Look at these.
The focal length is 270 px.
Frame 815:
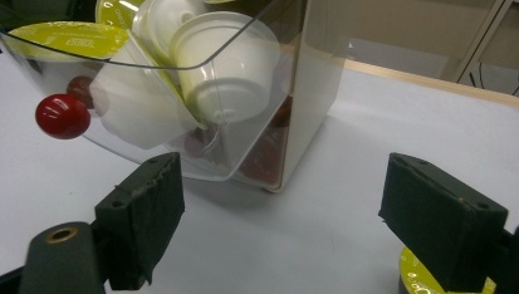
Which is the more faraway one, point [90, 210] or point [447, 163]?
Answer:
point [447, 163]
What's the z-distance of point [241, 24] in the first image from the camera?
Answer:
about 11 centimeters
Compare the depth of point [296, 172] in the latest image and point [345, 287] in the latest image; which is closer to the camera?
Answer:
point [345, 287] in the latest image
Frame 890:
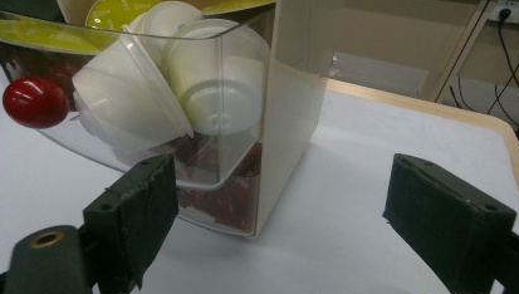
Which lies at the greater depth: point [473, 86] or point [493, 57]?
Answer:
point [473, 86]
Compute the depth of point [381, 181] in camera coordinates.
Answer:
about 27 centimeters
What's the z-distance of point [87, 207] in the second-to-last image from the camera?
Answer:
about 22 centimeters
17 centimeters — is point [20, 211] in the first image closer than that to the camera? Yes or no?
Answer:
no
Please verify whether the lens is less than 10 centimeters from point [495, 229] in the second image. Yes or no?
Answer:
yes
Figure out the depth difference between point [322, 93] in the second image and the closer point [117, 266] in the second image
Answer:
about 19 centimeters
